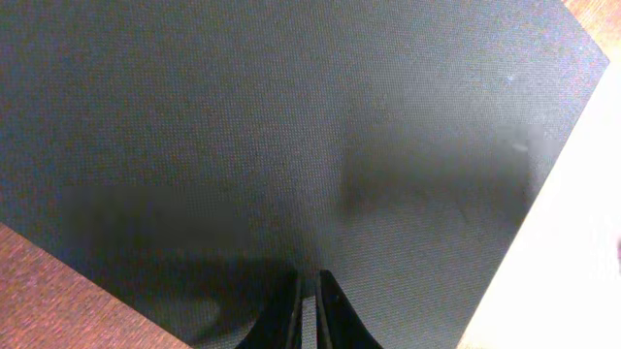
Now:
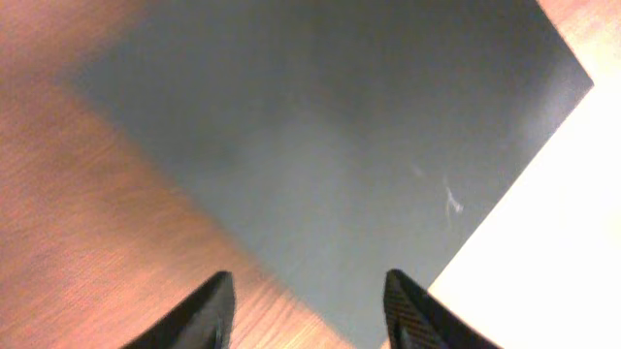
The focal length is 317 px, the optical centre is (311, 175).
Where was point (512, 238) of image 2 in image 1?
[520, 251]
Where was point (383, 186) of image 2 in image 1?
[369, 216]
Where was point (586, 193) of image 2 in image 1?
[590, 189]
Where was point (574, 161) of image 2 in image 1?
[573, 155]
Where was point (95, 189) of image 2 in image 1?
out of view
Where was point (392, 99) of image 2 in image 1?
[368, 94]
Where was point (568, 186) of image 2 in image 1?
[570, 184]
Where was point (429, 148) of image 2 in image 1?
[425, 157]
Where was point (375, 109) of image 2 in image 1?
[347, 108]
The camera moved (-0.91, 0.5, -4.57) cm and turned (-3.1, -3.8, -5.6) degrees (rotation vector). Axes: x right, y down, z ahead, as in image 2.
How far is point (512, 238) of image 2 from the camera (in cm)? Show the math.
Match in image 1: (520, 251)
Lens distortion: small
Corrected for the turn = (520, 251) rotated by (3.1, 3.8, 5.6) degrees = (540, 258)
Shift in x = 540 - 512 = 28 px
Pixels from centre = 540 - 311 = 229 px
Depth = (focal length * move right - pixels from centre * move ahead) / shift = (317 * (-0.91) - 229 * (-4.57)) / 28 = (-288.47 - (-1046.53)) / 28 = 758.06 / 28 = 27.1 cm
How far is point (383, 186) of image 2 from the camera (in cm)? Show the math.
Match in image 1: (369, 216)
Lens distortion: small
Corrected for the turn = (369, 216) rotated by (3.1, 3.8, 5.6) degrees = (387, 206)
Shift in y = 206 - 186 = 20 px
Pixels from centre = 206 - 175 = 31 px
Depth = (focal length * move down - pixels from centre * move ahead) / shift = (317 * 0.5 - 31 * (-4.57)) / 20 = (158.5 - (-141.67)) / 20 = 300.17 / 20 = 15.0 cm
